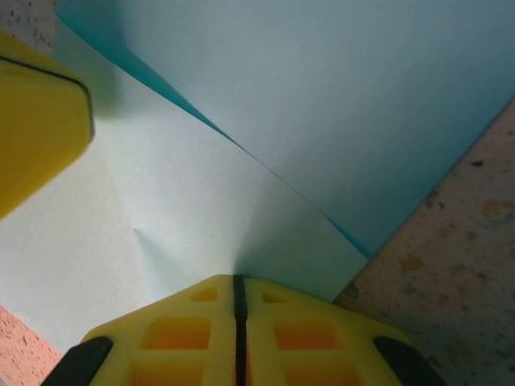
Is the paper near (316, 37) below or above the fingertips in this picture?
above
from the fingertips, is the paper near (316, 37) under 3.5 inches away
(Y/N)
Y
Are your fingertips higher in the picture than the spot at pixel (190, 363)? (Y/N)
Y
